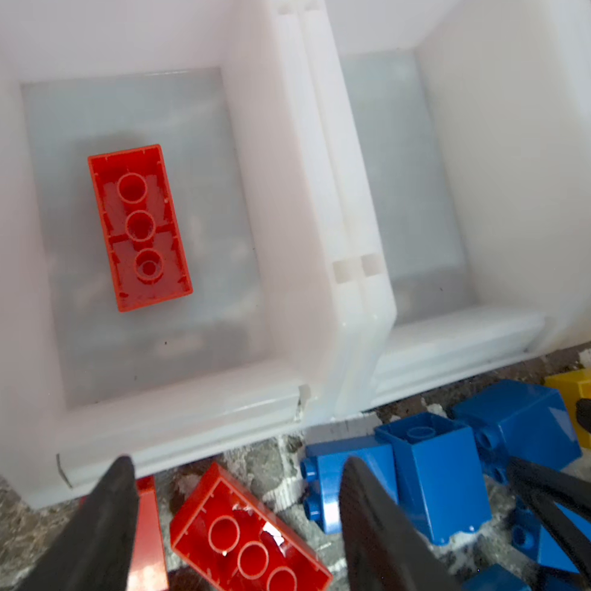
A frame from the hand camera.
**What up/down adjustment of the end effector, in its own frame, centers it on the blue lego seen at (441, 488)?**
0.082 meters down

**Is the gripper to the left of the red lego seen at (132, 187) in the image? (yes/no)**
No

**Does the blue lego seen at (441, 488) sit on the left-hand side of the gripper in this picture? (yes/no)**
No

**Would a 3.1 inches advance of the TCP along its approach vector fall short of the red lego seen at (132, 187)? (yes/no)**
Yes

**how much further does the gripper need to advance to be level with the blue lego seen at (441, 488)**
0.054 meters

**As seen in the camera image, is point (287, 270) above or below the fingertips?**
Above

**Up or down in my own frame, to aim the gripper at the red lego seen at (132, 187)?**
Up

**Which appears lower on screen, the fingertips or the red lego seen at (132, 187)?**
The fingertips

